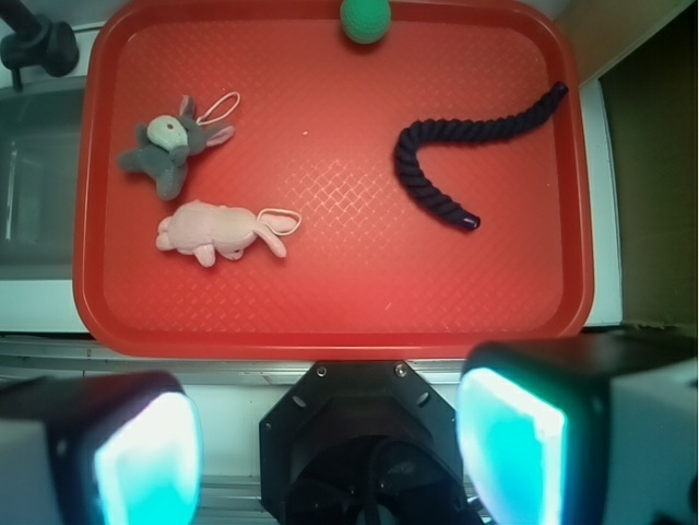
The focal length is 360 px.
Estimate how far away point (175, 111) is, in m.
0.29
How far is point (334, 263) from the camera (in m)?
0.29
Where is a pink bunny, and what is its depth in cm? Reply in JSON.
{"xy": [214, 231], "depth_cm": 24.9}
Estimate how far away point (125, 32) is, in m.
0.28
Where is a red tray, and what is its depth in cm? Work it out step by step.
Position in the image: (568, 165)
Edges: (79, 179), (587, 179)
Size in the image = 587 - 79 = 508 px
Real size ≈ 40.6 cm
Distance = focal length · real size / size in the image = 360 · 40.6 / 508 = 28.8 cm
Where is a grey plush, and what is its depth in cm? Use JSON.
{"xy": [165, 148], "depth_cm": 25.0}
